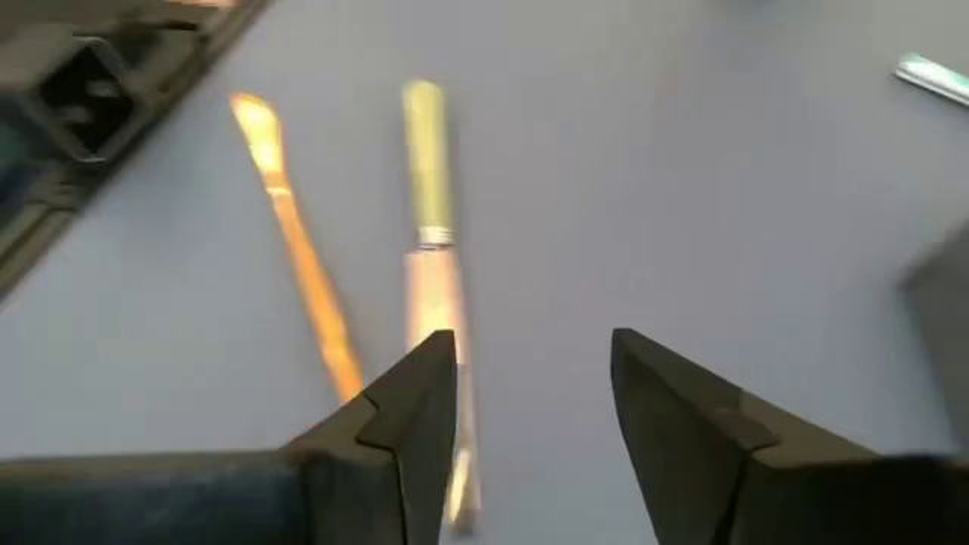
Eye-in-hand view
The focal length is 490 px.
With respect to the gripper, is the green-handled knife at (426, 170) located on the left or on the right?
Left for the green-handled knife at (426, 170).

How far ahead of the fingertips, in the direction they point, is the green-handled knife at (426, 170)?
That'd be 5.9 inches.

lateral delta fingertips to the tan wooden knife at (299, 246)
I'd say 3.8 inches left.

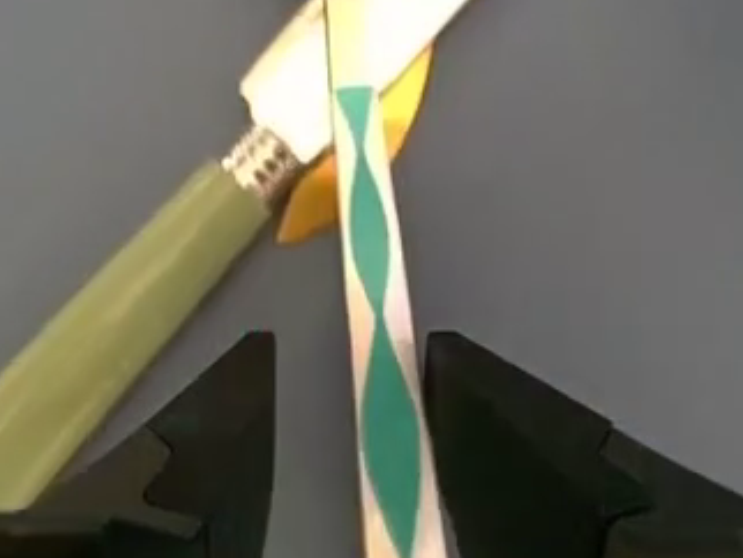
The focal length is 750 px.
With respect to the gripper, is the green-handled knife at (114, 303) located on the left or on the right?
Left for the green-handled knife at (114, 303).

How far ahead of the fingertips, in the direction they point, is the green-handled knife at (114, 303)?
That'd be 0.4 inches.

